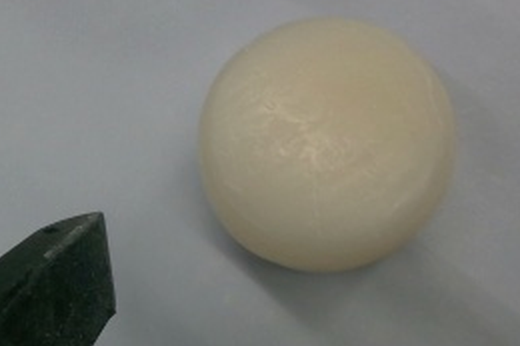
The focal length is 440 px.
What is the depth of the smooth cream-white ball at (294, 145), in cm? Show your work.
Physical span ≈ 6.3 cm
Edge pixels: (199, 145), (453, 145)
Apparent span = 453 - 199 = 254 px
Depth = focal length × physical span / apparent span = 440 × 6.3 / 254 = 10.9 cm
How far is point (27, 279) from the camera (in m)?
0.065
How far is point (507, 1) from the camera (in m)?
0.145
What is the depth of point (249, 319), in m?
0.129
